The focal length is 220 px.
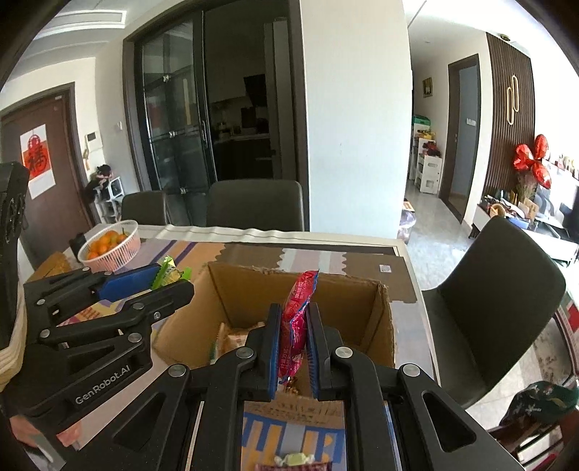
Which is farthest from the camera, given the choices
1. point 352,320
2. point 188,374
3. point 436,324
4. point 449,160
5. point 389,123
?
point 449,160

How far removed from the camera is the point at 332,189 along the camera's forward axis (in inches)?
52.34

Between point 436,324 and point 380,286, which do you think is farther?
point 436,324

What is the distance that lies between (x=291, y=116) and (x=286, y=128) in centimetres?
10.6

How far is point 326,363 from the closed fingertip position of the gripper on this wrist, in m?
0.062

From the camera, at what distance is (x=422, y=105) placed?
2998mm

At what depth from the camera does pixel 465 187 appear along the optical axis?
228.7cm

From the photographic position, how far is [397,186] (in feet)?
3.997

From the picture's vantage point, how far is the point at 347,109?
103.4 centimetres

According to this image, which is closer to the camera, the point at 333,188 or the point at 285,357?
the point at 285,357

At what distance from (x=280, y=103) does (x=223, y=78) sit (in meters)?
2.535

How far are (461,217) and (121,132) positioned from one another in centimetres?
390.0

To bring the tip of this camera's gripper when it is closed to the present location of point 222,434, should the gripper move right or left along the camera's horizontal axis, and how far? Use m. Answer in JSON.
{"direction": "left", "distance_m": 0.018}

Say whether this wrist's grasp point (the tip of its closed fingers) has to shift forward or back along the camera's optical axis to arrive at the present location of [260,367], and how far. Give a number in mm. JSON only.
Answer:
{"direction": "back", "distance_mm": 60}

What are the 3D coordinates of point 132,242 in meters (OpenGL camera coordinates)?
(-0.513, 0.024, -0.583)

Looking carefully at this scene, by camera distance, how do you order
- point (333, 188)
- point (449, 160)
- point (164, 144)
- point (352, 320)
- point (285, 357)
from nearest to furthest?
point (285, 357)
point (352, 320)
point (333, 188)
point (164, 144)
point (449, 160)

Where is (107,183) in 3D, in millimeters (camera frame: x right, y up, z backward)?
(-1770, 627, -1510)

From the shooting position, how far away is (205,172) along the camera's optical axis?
5.246 feet

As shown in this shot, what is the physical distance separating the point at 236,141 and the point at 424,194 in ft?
10.104

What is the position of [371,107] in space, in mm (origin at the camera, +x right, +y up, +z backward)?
(435, 785, -993)

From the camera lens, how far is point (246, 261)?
0.552m

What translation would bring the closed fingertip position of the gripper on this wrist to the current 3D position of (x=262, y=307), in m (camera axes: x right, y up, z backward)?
(-0.046, -0.047, -0.186)

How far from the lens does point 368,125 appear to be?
1.059m

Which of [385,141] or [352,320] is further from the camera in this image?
[385,141]

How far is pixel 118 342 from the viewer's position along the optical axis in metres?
0.072

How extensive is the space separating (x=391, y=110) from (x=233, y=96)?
2958 millimetres

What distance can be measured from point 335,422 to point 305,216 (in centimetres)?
135.2
